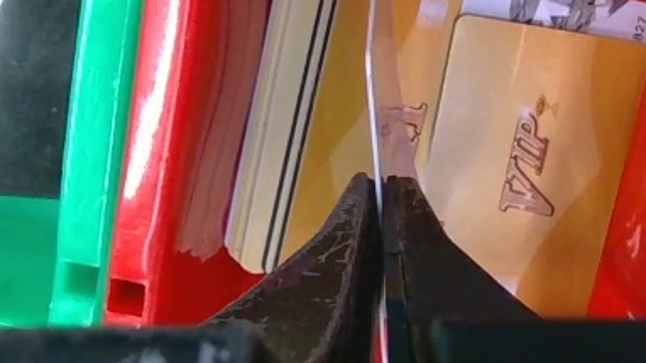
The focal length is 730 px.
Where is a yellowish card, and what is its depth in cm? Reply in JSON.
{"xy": [541, 85], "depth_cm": 19.2}
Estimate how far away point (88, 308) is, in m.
0.137
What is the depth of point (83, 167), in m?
0.132
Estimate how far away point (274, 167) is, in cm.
17.1
